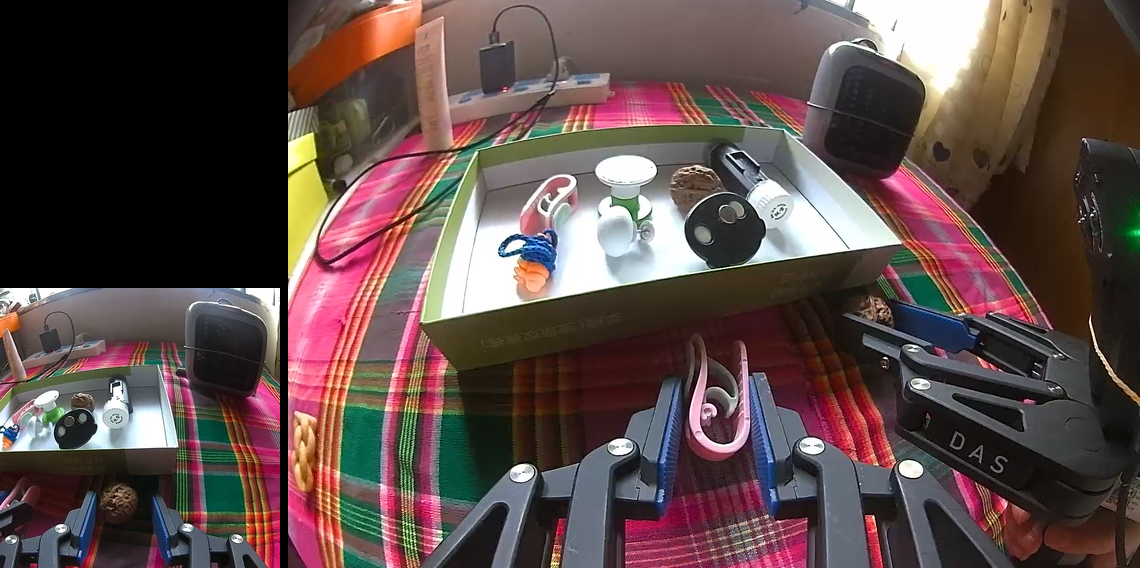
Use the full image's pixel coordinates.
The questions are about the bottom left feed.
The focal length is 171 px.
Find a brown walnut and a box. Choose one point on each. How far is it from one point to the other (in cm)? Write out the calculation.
Brown walnut: at (118, 502), depth ≈ 10.7 cm
Box: at (145, 457), depth ≈ 12.4 cm
Offset in the image plane ≈ 3.4 cm
Depth offset = 12.4 − 10.7 = 1.7 cm
Total distance = √(offset in the image plane² + depth offset²) = √(3.4² + 1.7²) = 3.8 cm
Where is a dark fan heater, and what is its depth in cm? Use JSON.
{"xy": [225, 349], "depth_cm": 15.8}
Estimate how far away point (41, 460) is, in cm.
13.4
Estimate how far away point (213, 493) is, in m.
0.123
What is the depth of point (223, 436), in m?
0.162
